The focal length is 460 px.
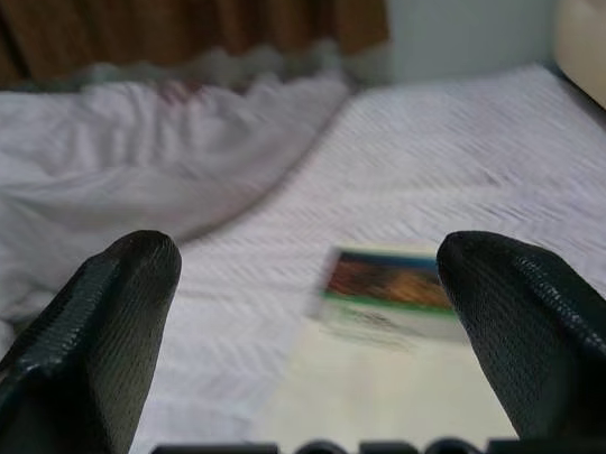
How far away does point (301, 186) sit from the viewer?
0.711 metres

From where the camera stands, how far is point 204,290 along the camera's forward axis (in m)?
0.530

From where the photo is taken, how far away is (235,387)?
0.412 m

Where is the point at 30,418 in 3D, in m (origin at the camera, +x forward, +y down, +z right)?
(0.058, 0.025, -0.035)

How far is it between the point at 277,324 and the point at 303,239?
15.1 cm

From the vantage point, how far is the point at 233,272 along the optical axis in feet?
1.810

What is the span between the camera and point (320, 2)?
0.942 m

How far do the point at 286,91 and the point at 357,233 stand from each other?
1.704 ft

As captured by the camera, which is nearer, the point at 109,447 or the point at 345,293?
the point at 109,447

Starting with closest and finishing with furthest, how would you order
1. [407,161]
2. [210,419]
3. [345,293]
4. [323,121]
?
[210,419]
[345,293]
[407,161]
[323,121]

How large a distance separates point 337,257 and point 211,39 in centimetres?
73.0

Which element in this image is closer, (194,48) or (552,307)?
(552,307)

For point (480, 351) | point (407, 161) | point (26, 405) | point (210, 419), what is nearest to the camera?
point (26, 405)

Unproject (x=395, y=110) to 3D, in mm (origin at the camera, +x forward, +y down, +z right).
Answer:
(899, -229, 182)

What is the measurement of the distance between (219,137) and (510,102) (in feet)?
1.757

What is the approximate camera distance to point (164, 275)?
0.095m

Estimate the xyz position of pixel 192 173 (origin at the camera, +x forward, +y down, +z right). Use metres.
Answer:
(0.651, -0.078, -0.160)

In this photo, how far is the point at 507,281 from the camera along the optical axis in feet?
0.258

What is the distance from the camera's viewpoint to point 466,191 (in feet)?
2.042

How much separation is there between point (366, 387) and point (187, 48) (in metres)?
0.859

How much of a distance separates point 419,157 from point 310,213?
0.214m

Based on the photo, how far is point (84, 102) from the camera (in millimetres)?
1121

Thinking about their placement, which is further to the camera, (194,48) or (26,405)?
(194,48)
